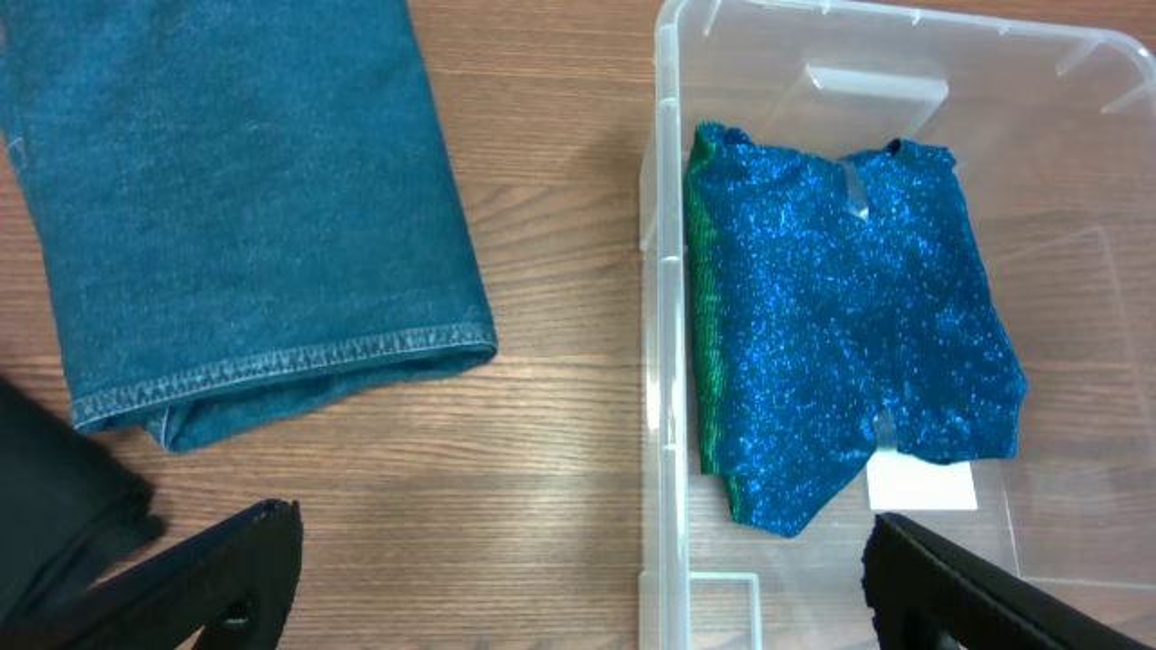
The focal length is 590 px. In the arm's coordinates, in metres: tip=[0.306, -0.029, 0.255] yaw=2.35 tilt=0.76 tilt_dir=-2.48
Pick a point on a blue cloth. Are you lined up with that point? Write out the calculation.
Blue cloth: at (230, 161)
Spot straight below the gripper: (525, 511)
Gap right in the picture ~ -0.174 m
Gap up in the picture ~ 0.184 m
Picture right, in the arm's axes = (cos(yaw), sin(yaw)) = (cos(2.35), sin(2.35)) = (-0.703, 0.711)
Picture up, in the arm's axes = (-sin(yaw), cos(yaw)) = (-0.711, -0.703)
Move = gap right * picture right + gap up * picture up = -0.174 * (-0.703, 0.711) + 0.184 * (-0.711, -0.703) = (-0.009, -0.253) m
New position = tip + move = (0.306, -0.029) + (-0.009, -0.253) = (0.297, -0.282) m
Length of the move = sqrt((-0.009)**2 + (-0.253)**2) = 0.253 m
Lined up (within 0.02 m)? 0.253 >= 0.02, so no
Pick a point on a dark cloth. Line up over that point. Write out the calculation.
Dark cloth: at (78, 522)
Spot straight below the gripper: (525, 511)
Gap right in the picture ~ -0.224 m
Gap up in the picture ~ -0.009 m
Picture right, in the arm's axes = (cos(yaw), sin(yaw)) = (cos(2.35), sin(2.35)) = (-0.703, 0.711)
Picture up, in the arm's axes = (-sin(yaw), cos(yaw)) = (-0.711, -0.703)
Move = gap right * picture right + gap up * picture up = -0.224 * (-0.703, 0.711) + (-0.009) * (-0.711, -0.703) = (0.164, -0.153) m
New position = tip + move = (0.306, -0.029) + (0.164, -0.153) = (0.470, -0.182) m
Length of the move = sqrt(0.164**2 + (-0.153)**2) = 0.224 m
Lined up already (within 0.02 m)? 0.224 >= 0.02, so no
